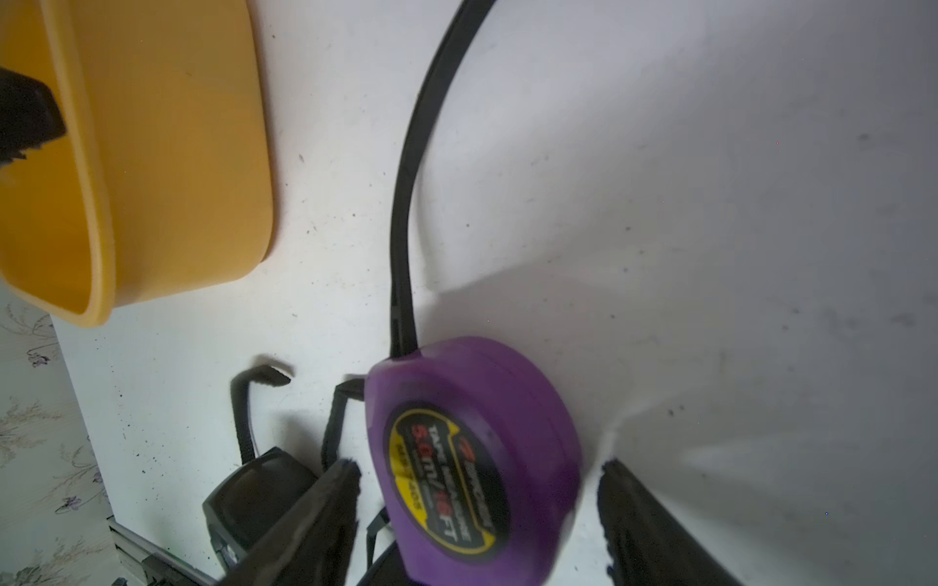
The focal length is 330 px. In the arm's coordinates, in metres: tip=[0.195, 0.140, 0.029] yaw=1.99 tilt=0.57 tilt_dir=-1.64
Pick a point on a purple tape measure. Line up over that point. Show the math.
Purple tape measure: at (457, 401)
Going straight down, the gripper lands at: (474, 478)
Gap right in the image ~ -0.002 m
Gap up in the image ~ 0.026 m
Image right, in the arm's axes = (cos(yaw), sin(yaw)) = (cos(1.99), sin(1.99)) = (-0.407, 0.913)
Image up, in the arm's axes = (-sin(yaw), cos(yaw)) = (-0.913, -0.407)
Move = gap right * image right + gap up * image up = -0.002 * (-0.407, 0.913) + 0.026 * (-0.913, -0.407) = (-0.023, -0.012) m
New position = tip + move = (0.195, 0.140) + (-0.023, -0.012) = (0.172, 0.128) m
Length of the move = sqrt((-0.023)**2 + (-0.012)**2) = 0.026 m
Lined up already (within 0.02 m)? 0.026 >= 0.02, so no
